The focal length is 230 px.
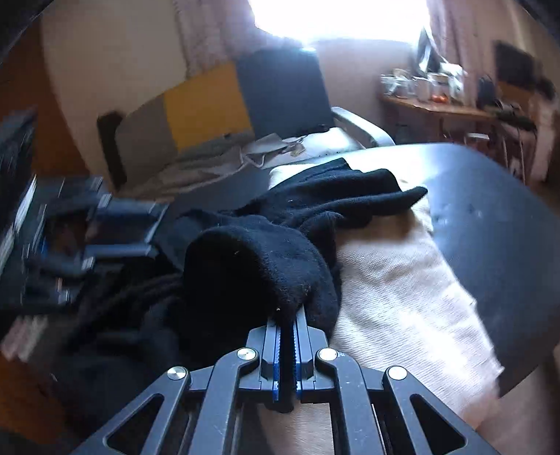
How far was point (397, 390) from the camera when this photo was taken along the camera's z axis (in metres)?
0.049

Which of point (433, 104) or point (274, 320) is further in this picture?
point (433, 104)

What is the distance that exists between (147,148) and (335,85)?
3.880 ft

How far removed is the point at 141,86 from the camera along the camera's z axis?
3.338 ft

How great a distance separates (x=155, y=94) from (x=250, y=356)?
1.555m

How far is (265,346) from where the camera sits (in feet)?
0.255

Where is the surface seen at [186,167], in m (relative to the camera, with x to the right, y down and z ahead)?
(-0.431, -0.285, 0.965)

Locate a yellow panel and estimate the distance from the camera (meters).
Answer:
(204, 106), 0.993 meters

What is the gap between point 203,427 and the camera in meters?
0.038

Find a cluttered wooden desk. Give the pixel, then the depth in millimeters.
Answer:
(449,103), 958 millimeters

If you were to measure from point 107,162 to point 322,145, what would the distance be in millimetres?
1359

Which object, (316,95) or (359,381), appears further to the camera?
(316,95)

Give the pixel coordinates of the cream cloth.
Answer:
[401, 297]

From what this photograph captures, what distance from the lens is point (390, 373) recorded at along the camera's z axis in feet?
0.187

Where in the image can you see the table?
(504, 220)

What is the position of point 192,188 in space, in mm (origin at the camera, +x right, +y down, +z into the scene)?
(-373, -173, 903)

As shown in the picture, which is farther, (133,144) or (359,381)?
(133,144)

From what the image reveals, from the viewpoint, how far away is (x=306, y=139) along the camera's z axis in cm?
93.9

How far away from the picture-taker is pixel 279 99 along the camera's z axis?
3.298ft

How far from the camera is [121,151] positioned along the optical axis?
41.70 inches

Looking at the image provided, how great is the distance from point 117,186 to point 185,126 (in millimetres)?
651
